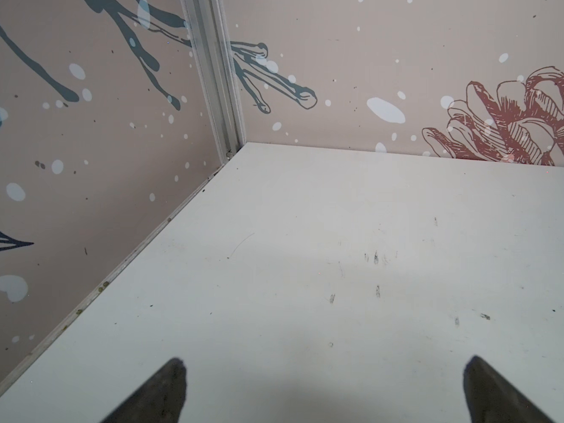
1. depth of the surface at <34, 277>
Answer in millimeters. Tell me briefly.
I'd say 294 mm.
2. Of the surface at <384, 189> and the surface at <252, 255>, which lies nearer to the camera? Tell me briefly.
The surface at <252, 255> sits closer.
3. Quick one: the surface at <527, 243> nearer the lens than the surface at <357, 410>?
No
4. Estimate how far the surface at <34, 277> lies from the surface at <33, 100> in the physical scene. Answer in millimeters. Tell me briefly.
Close to 146 mm.
